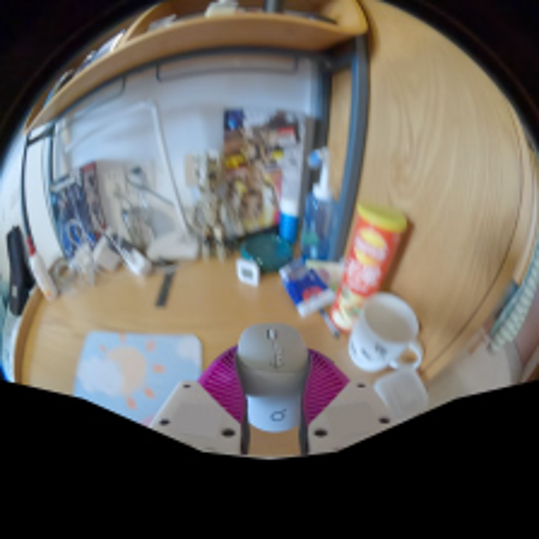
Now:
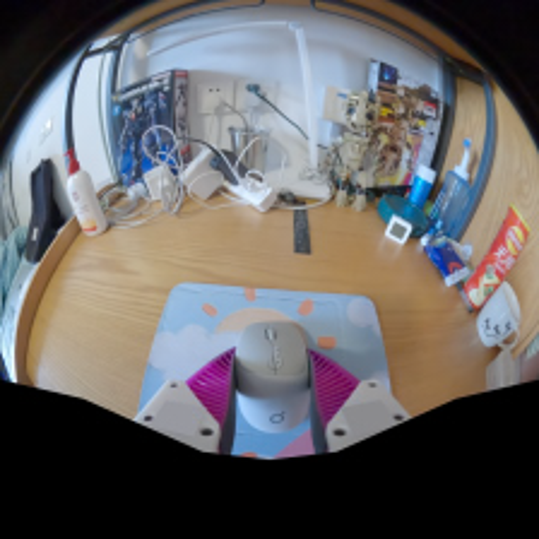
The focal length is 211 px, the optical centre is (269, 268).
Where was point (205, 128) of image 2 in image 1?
[112, 209]
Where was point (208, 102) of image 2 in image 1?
[109, 187]
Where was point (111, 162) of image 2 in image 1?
[58, 239]
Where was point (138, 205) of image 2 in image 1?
[74, 276]
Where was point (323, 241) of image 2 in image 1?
[178, 295]
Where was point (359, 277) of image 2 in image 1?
[196, 321]
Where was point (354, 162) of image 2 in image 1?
[210, 218]
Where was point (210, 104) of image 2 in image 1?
[110, 189]
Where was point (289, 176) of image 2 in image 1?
[169, 241]
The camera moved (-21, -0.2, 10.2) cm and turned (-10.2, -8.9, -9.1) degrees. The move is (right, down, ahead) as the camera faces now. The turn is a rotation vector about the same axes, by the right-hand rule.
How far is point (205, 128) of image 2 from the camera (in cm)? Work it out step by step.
Match in image 1: (112, 209)
Lens distortion: too large to triangulate
Depth: about 40.5 cm
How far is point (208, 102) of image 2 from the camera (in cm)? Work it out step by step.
Match in image 1: (109, 187)
Lens distortion: too large to triangulate
Depth: about 35.2 cm
